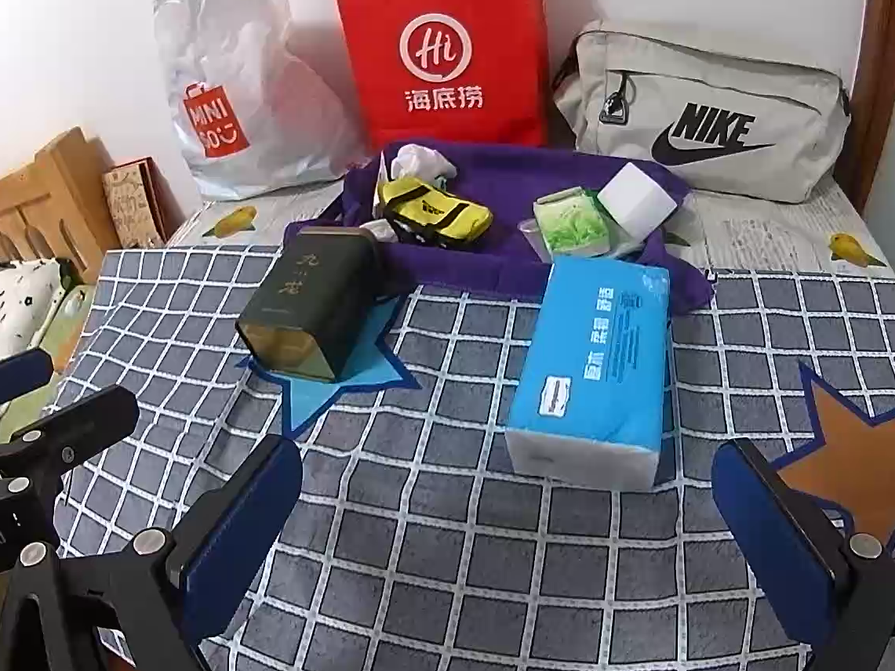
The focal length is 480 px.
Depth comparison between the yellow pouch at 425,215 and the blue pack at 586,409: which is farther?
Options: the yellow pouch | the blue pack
the yellow pouch
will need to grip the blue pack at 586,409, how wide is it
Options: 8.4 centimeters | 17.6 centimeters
8.4 centimeters
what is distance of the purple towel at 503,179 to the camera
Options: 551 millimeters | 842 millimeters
551 millimeters
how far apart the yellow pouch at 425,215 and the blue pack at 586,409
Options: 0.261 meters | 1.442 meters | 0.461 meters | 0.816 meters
0.261 meters
